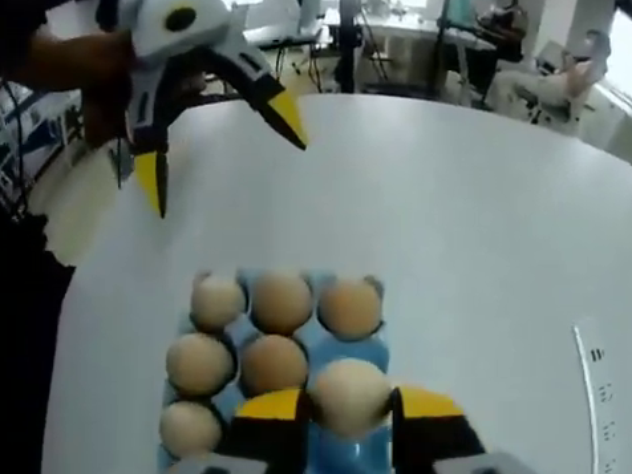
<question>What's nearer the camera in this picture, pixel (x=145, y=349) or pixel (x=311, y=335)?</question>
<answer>Pixel (x=311, y=335)</answer>
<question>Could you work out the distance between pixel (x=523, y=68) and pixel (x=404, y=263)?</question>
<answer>271.6cm</answer>
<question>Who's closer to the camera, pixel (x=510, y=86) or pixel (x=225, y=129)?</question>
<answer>Pixel (x=225, y=129)</answer>
